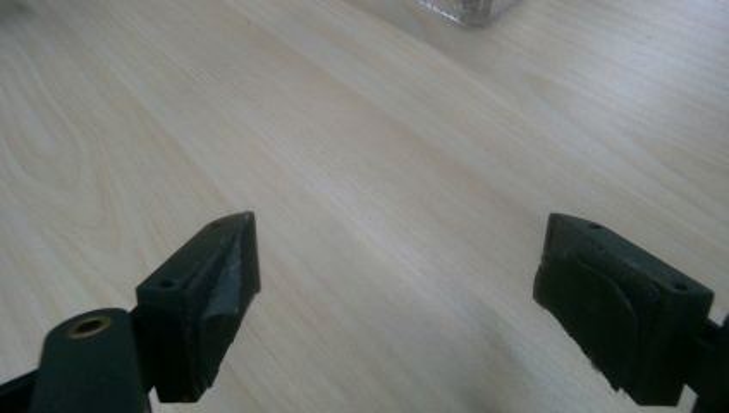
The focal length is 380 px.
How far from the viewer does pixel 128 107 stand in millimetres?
193

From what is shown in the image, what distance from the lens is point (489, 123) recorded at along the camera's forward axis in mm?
170

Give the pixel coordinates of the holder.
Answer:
(468, 12)

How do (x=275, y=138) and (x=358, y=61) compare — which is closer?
(x=275, y=138)

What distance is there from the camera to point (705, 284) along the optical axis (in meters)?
0.128

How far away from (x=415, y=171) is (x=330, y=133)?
44 mm

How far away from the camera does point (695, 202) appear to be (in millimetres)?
144

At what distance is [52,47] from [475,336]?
0.283 meters

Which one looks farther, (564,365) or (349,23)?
(349,23)

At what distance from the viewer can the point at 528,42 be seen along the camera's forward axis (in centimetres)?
19.6

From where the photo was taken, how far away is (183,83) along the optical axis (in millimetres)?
199

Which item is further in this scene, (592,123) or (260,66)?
(260,66)

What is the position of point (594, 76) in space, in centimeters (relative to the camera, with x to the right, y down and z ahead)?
(11.2, -6.3, 18.0)

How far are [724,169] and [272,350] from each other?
0.189 metres

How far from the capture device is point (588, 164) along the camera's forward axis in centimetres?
15.6

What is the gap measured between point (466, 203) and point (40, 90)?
0.235 m

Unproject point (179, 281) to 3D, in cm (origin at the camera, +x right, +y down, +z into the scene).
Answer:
(-3.2, 1.3, 6.5)

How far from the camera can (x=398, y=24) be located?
0.688ft
